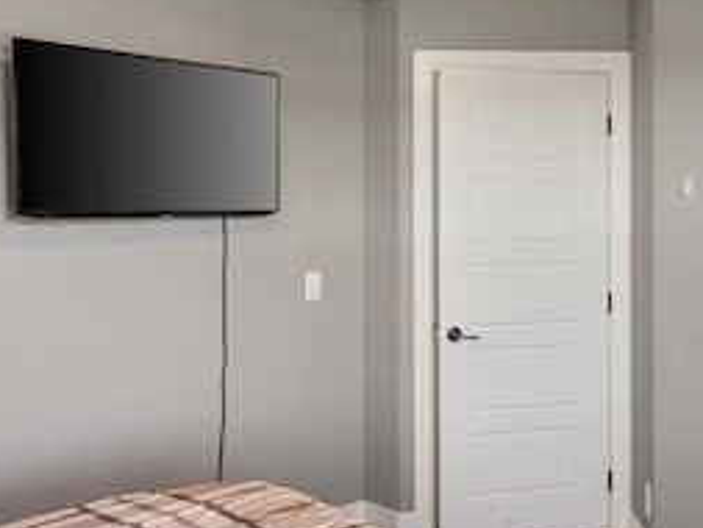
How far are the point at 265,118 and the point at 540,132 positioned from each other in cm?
116

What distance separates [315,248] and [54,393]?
1154mm

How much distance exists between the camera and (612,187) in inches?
136

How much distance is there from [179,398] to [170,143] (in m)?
0.97

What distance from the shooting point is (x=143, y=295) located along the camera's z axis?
3226 millimetres

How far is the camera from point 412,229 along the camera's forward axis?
3.58 meters

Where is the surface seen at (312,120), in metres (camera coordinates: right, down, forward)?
(-0.15, -0.63, 3.64)

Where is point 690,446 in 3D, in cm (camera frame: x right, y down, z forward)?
(128, 69, 295)

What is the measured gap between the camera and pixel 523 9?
3.45 metres

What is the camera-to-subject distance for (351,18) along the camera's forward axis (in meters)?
3.71

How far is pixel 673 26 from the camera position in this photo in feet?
9.39

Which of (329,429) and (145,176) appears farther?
(329,429)

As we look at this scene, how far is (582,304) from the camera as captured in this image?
3.52 meters

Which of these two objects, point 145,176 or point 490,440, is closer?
point 145,176

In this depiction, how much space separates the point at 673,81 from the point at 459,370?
1.52 m

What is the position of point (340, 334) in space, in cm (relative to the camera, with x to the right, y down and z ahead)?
(-2, 31, 378)

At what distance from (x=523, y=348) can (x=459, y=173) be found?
816 millimetres

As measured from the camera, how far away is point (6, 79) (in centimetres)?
290

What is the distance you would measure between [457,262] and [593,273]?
0.61 m

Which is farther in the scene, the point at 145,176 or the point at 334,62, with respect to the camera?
the point at 334,62

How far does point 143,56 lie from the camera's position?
3.00 metres
